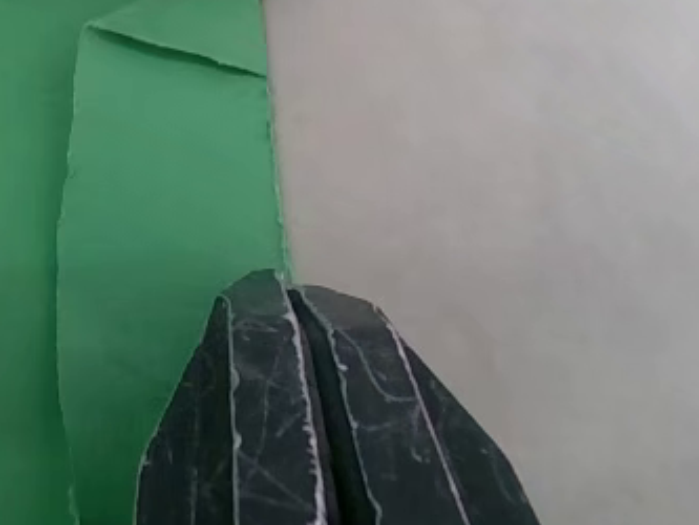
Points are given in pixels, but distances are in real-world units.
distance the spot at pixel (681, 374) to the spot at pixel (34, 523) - 8 cm.
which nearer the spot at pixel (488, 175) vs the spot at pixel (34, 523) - The spot at pixel (34, 523).
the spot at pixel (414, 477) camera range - 6 cm.
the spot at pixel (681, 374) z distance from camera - 11 cm.
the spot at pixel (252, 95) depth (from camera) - 11 cm.
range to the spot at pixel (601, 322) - 11 cm.
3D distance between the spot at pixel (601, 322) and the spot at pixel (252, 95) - 5 cm.
